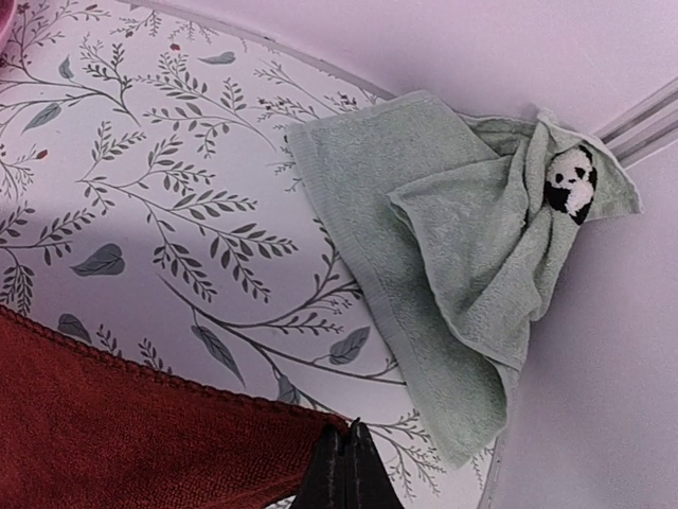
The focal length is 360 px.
From where the picture was taken, point [523, 204] is about 0.251 m away.
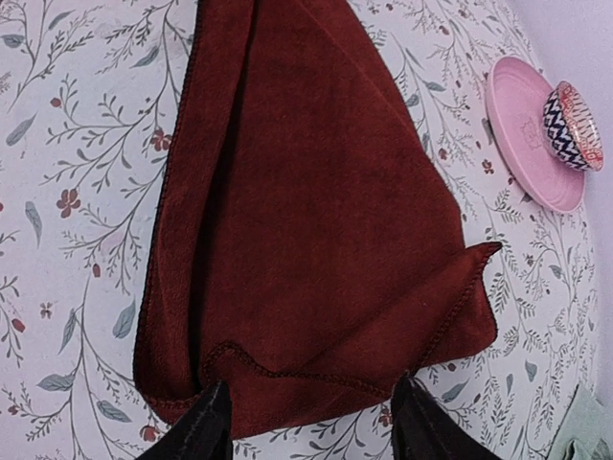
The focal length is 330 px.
From where the picture was taken, point [318, 345] is about 0.200 m away.
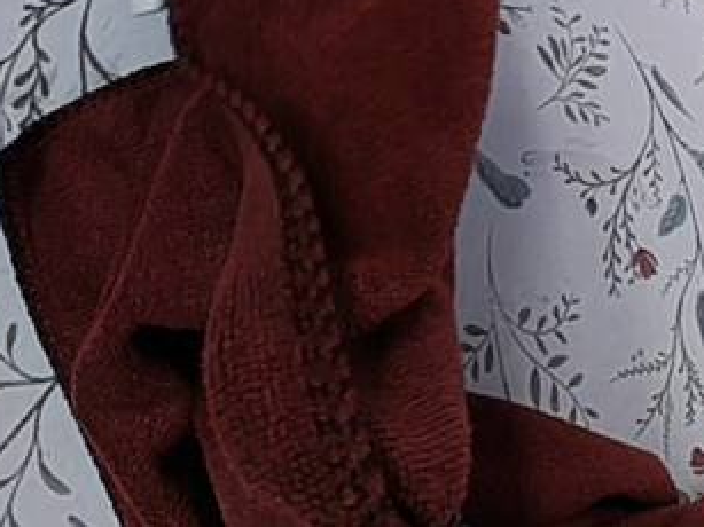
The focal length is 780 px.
From where the picture was taken, point [629, 230] is about 0.276 m away.
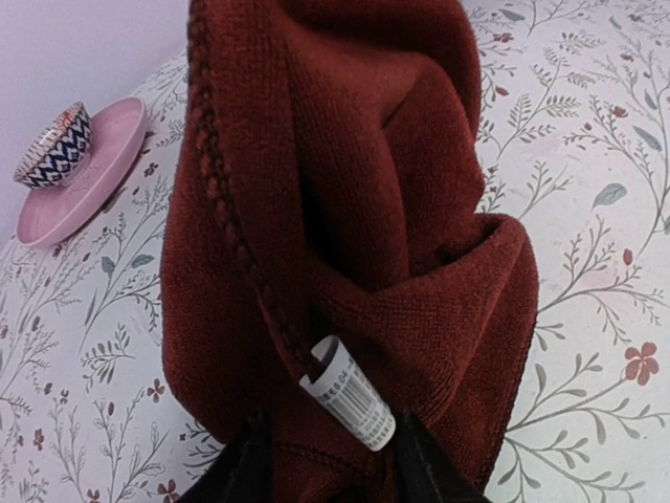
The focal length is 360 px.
From where the picture was taken, point [605, 240] is about 0.130 m away.
